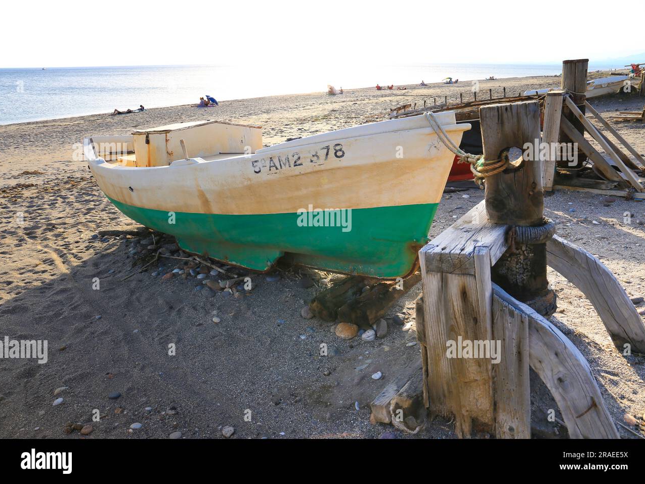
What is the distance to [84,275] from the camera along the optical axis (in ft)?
18.4

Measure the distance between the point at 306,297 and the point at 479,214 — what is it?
2106 millimetres

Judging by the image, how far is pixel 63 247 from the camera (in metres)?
6.47

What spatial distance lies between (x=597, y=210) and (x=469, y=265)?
508 cm

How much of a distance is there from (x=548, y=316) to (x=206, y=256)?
3.83 m

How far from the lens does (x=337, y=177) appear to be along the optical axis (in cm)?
400

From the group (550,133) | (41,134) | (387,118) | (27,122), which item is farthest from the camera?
(27,122)

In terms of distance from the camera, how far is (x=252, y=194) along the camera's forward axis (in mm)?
4456

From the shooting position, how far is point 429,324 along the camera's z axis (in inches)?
101

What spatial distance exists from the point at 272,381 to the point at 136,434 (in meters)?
0.98

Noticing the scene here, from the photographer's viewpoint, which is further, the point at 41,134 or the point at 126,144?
the point at 41,134

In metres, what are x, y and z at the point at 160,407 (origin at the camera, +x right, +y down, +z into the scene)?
(-1.16, 1.19, 3.34)

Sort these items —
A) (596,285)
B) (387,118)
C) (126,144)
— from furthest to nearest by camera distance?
(387,118) → (126,144) → (596,285)

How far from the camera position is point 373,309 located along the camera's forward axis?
4.05m

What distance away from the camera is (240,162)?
4.38m

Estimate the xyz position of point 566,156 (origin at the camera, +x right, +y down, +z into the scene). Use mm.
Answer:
(3811, -1340, 7259)

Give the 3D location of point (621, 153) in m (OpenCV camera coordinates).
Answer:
(4.62, -1.36, 7.16)

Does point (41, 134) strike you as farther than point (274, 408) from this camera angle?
Yes

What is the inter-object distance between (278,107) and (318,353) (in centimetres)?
2361

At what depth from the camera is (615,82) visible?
16.5 metres

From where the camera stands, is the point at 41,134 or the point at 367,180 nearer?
the point at 367,180

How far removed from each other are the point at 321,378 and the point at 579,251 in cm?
205

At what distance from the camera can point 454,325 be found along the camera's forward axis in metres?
2.48
